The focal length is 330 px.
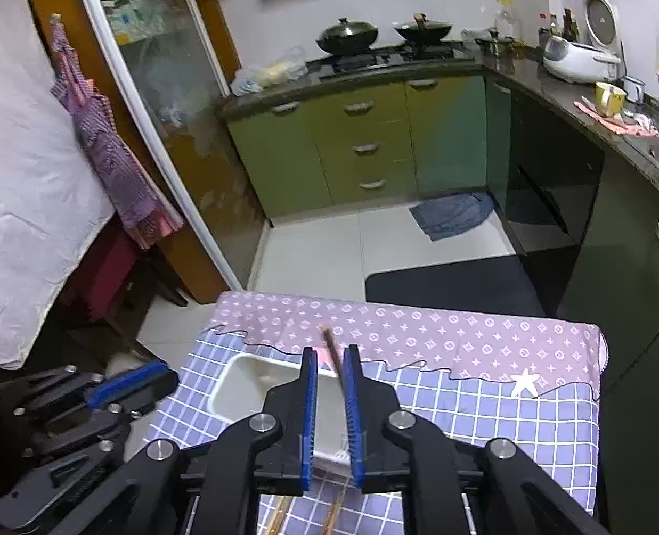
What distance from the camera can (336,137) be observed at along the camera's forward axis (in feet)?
5.042

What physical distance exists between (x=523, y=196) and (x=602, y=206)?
0.582m

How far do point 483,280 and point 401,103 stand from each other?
0.899m

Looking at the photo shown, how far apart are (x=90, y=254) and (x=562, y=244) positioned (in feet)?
5.870

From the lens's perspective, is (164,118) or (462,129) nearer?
(164,118)

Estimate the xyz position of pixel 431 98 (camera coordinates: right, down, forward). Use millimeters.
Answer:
(483, -803, 1352)

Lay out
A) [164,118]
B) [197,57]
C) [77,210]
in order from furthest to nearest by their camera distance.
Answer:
[197,57] > [164,118] > [77,210]

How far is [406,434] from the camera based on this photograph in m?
0.071

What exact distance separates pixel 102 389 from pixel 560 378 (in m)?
0.464

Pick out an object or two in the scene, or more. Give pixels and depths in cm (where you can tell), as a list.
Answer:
- purple patterned cloth [434, 333]: 42.2 cm
- holder [242, 381]: 27.9 cm
- brown chopstick [331, 349]

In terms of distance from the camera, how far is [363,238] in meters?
1.749

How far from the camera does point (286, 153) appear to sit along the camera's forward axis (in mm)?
1614

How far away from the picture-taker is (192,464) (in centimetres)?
6.5

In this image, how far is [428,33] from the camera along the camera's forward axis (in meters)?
1.256

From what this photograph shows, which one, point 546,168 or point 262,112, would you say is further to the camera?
point 262,112

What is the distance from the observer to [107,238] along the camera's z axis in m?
1.177

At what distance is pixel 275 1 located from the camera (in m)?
1.431

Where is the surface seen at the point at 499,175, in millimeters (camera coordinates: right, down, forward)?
(846, -464, 1432)
